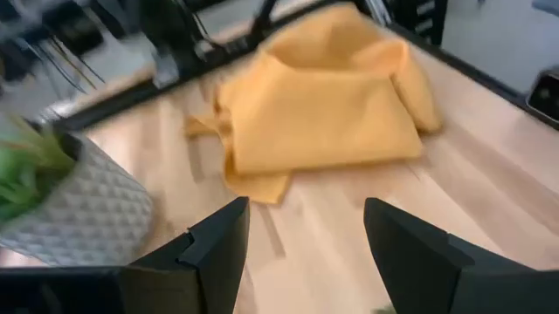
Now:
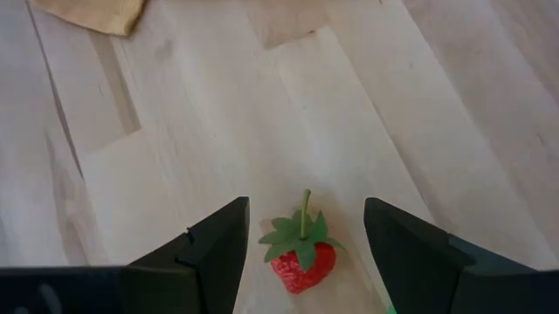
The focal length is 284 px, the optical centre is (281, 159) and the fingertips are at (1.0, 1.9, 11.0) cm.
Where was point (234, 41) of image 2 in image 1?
[337, 205]
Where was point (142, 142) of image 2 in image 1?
[288, 267]
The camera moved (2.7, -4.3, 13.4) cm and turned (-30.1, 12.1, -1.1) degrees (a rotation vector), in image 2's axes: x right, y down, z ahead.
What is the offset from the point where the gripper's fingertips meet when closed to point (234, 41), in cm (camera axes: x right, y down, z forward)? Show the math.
Same point in image 1: (337, 205)
Lens distortion: small
Corrected for the turn = (337, 205) rotated by (30.1, -12.1, 1.1) degrees = (277, 51)
Shift in x = 277 − 234 = 43 px
Pixels from centre = 277 − 281 = -4 px
Depth = (focal length × move right − pixels from centre × move ahead) / shift = (284 × 2.7 − (-4) × 13.4) / 43 = (766.8 − (-53.6)) / 43 = 820.4 / 43 = 19.1 cm
Right of the camera = (x − centre x) × depth / focal length = (234 − 281) × 19.1 / 284 = -3.2 cm
Down from the camera = (y − centre y) × depth / focal length = (41 − 159) × 19.1 / 284 = -7.9 cm
Offset = (right, down, depth) − fingertips = (-3.2, -7.9, 19.1) − (1.0, 1.9, 11.0) = (-4.2, -9.8, 8.1) cm
Would closing now pinch that exact spot? no
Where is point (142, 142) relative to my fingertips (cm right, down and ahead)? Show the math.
Same point in image 1: (288, 267)
Lens distortion: small
Corrected for the turn = (288, 267) rotated by (30.1, -12.1, 1.1) degrees = (227, 112)
Shift in x = 227 − 142 = 85 px
Pixels from centre = 227 − 281 = -54 px
Depth = (focal length × move right − pixels from centre × move ahead) / shift = (284 × 2.7 − (-54) × 13.4) / 85 = (766.8 − (-723.6)) / 85 = 1490.4 / 85 = 17.5 cm
Right of the camera = (x − centre x) × depth / focal length = (142 − 281) × 17.5 / 284 = -8.6 cm
Down from the camera = (y − centre y) × depth / focal length = (142 − 159) × 17.5 / 284 = -1.0 cm
Offset = (right, down, depth) − fingertips = (-8.6, -1.0, 17.5) − (1.0, 1.9, 11.0) = (-9.6, -2.9, 6.5) cm
Would closing now pinch that exact spot? no
